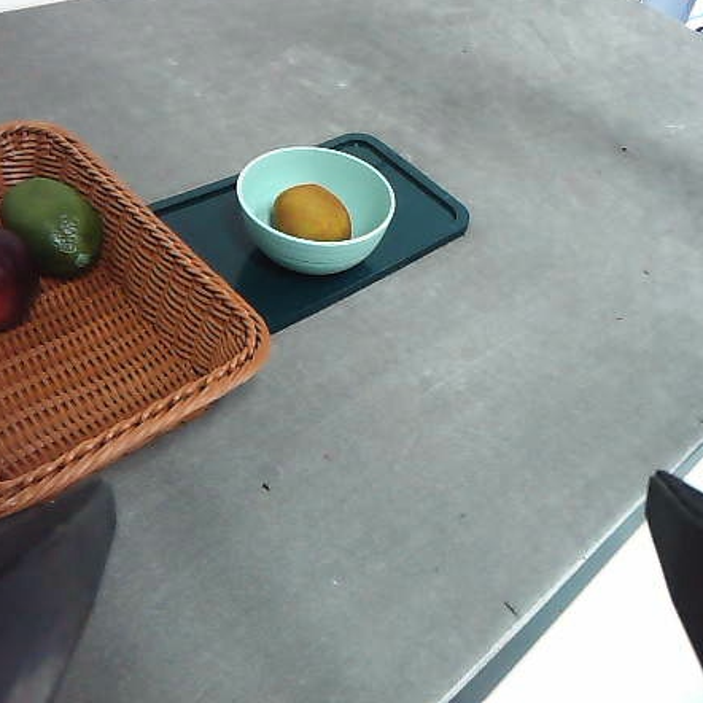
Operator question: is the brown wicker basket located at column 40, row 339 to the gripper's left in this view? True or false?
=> true
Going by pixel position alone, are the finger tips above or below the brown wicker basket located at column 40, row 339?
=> below
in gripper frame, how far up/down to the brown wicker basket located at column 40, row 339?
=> down: 10.4 cm
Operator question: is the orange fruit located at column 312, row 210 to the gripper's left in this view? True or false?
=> true
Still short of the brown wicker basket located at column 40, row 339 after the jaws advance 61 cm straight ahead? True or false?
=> false
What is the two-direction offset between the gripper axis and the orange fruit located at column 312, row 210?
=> left: 5.5 cm, down: 4.1 cm
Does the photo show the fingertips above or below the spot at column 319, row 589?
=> above
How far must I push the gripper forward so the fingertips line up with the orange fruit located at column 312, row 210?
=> approx. 43.5 cm
